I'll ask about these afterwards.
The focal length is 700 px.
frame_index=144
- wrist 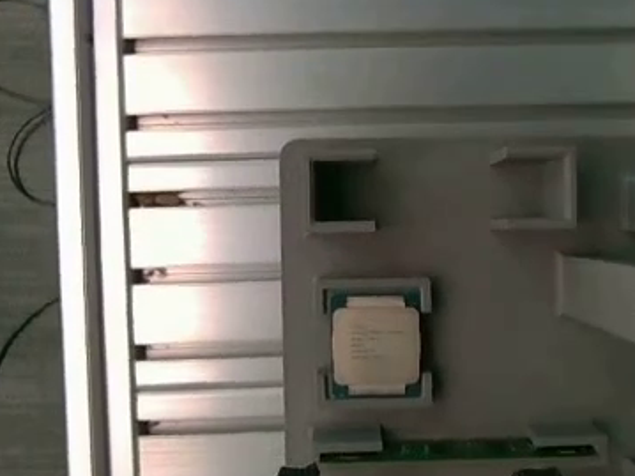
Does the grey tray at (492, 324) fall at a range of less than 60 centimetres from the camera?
Yes
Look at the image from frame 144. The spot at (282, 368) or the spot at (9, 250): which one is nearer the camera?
The spot at (282, 368)
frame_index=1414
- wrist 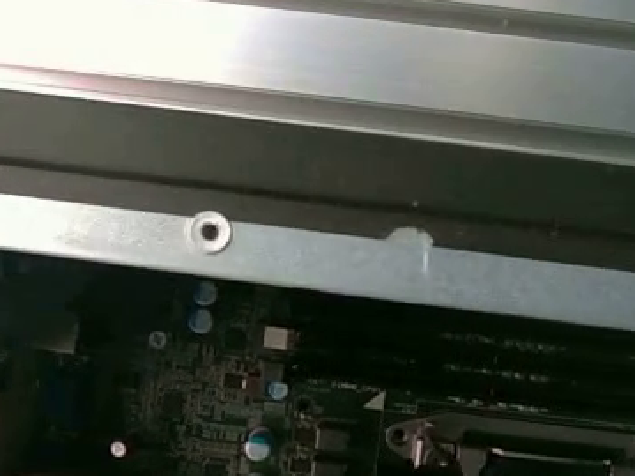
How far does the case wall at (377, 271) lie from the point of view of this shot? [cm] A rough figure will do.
8 centimetres
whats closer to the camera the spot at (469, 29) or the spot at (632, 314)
The spot at (632, 314)
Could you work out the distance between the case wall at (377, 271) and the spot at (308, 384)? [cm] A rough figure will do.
16 centimetres
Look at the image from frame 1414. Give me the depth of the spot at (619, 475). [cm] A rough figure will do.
22 centimetres
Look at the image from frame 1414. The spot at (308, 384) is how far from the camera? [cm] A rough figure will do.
23 centimetres
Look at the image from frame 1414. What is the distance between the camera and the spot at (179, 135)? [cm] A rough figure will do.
8 centimetres
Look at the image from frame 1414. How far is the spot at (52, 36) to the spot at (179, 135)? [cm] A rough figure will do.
21 centimetres
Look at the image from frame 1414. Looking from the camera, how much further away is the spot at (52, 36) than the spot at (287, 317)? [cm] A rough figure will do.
3 centimetres
